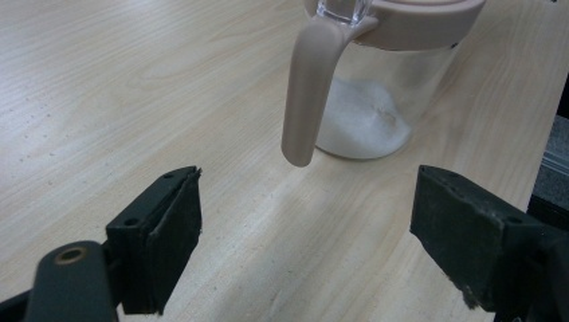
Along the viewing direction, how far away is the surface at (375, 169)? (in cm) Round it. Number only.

18

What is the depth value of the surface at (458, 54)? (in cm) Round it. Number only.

26

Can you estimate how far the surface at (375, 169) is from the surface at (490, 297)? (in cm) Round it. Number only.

11

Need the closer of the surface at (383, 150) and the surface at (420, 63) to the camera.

surface at (420, 63)

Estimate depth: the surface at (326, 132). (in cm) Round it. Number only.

17

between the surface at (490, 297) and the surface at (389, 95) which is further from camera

surface at (389, 95)

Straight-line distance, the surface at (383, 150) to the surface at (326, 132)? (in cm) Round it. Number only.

4

